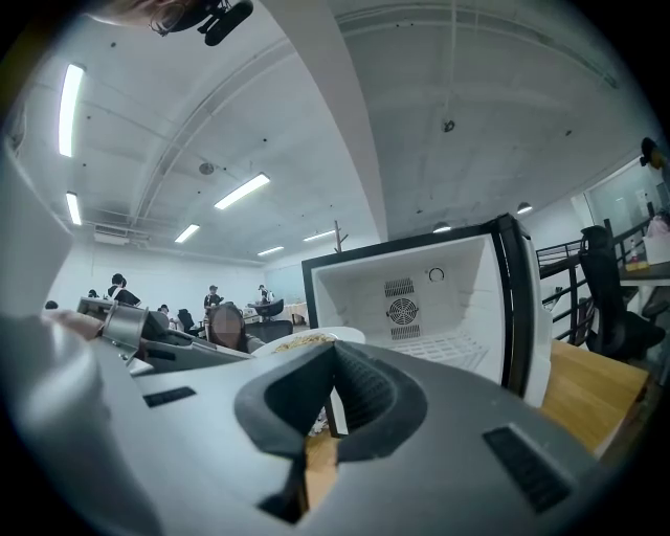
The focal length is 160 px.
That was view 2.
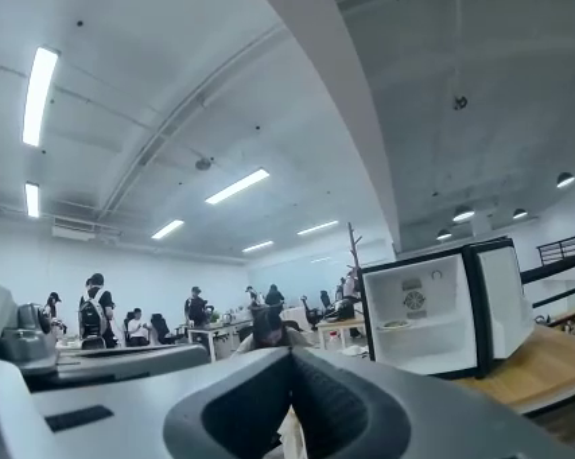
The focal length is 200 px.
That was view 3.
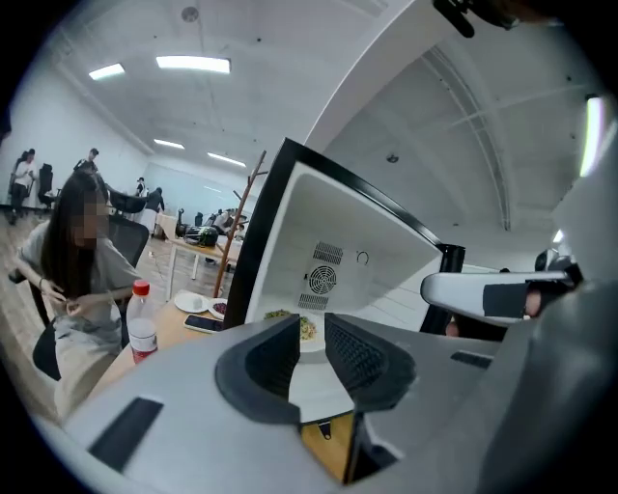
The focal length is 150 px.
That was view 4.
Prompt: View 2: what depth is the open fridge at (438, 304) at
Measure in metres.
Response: 0.40m

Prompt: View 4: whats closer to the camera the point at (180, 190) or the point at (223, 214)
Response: the point at (223, 214)

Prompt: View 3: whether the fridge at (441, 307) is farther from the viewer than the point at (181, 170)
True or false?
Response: false

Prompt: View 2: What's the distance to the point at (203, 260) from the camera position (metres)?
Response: 4.25m

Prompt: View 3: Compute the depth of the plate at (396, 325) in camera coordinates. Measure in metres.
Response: 0.67m

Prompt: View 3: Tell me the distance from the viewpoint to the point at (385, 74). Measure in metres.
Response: 2.02m

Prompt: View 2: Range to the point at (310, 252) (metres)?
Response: 5.47m

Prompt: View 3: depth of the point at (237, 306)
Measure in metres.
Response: 5.75m

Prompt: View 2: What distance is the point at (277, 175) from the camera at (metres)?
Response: 2.84m

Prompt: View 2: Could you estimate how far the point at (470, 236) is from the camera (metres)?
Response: 0.23m

